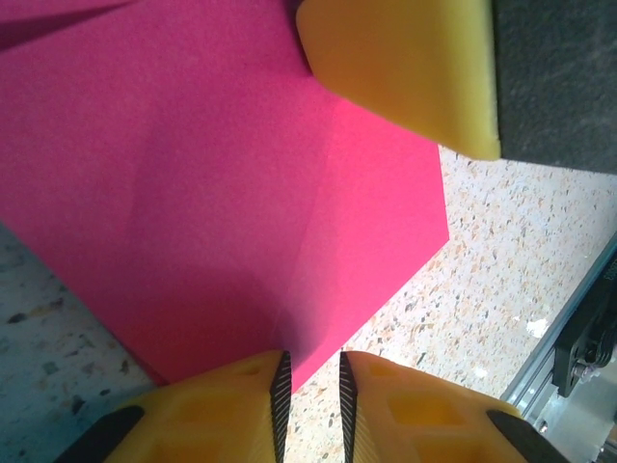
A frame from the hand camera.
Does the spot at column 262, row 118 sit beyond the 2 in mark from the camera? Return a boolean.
true
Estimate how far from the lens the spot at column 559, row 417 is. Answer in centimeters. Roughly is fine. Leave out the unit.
34
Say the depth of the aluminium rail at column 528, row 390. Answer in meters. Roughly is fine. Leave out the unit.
0.25
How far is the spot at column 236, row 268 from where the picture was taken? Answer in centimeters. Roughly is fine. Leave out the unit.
8
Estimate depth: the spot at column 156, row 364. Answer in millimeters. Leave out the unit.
72
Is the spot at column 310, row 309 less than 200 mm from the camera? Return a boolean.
true
